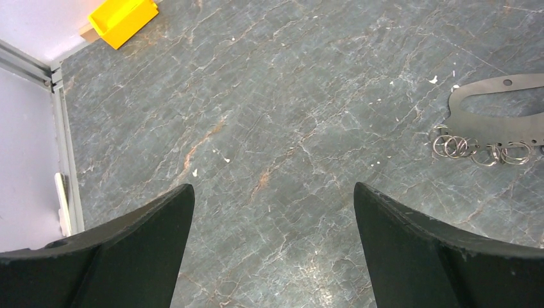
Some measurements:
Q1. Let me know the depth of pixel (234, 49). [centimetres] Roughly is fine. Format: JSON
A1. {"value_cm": 40}

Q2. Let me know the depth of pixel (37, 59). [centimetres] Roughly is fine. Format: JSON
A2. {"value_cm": 51}

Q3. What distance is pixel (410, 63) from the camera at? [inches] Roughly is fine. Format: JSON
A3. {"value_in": 13}

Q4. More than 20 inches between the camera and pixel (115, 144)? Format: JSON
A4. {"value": false}

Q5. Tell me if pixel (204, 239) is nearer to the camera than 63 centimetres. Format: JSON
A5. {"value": true}

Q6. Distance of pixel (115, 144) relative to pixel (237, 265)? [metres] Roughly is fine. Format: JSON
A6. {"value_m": 0.26}

